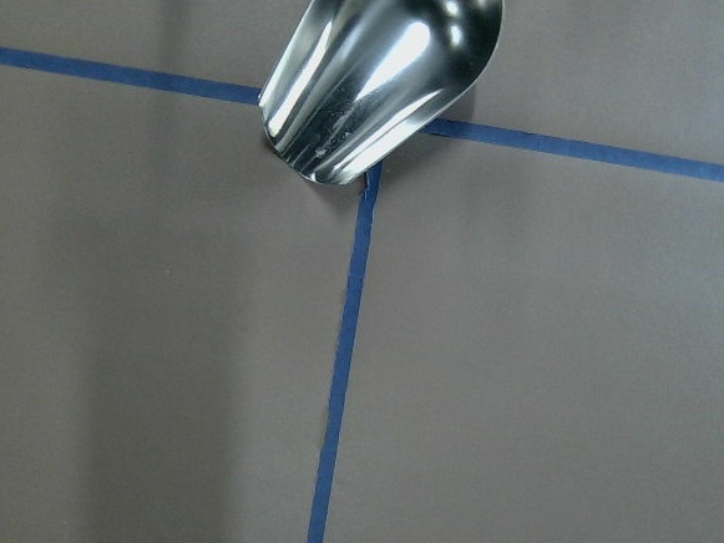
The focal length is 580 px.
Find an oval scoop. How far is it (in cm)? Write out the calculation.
Location: (371, 65)
Endpoints: (263, 89), (467, 89)
Size in pixels = 467 - 263 = 204 px
True size: about 11.4 cm
Depth = focal length * true size / size in pixels = 580 * 11.4 / 204 = 32.4 cm
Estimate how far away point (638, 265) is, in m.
0.354
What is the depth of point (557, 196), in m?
0.349
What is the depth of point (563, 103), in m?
0.345
